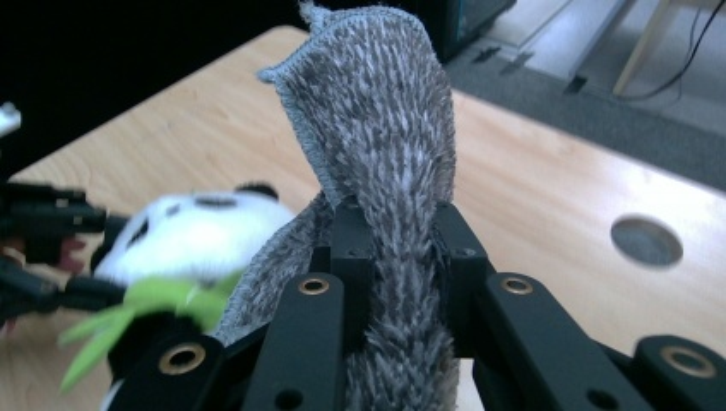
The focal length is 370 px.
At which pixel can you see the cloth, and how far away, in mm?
(386,154), 91 mm

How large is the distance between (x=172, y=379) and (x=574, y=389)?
0.179 feet

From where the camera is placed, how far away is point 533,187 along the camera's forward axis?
339mm

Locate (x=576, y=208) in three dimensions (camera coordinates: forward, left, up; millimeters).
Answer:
(321, -185, -3)

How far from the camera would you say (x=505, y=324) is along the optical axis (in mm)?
62

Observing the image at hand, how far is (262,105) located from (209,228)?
11.01 inches

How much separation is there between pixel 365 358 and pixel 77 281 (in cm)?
19.5

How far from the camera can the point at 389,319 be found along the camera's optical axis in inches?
3.06

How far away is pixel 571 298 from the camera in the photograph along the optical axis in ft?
0.892

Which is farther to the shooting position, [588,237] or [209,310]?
[588,237]

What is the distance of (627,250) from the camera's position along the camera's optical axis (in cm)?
29.2

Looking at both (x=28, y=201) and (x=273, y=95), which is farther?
(x=273, y=95)

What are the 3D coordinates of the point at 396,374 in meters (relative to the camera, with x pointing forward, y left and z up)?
(0.075, -0.007, -0.034)

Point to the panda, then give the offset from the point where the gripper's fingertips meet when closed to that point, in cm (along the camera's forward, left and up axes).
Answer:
(197, 232), offset (9.9, 10.2, -0.9)

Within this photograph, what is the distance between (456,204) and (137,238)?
24.7 cm

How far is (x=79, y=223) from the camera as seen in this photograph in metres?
0.239

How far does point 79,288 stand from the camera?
0.197 metres

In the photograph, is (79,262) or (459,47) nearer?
(79,262)

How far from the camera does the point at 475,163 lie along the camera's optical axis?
36.3 cm
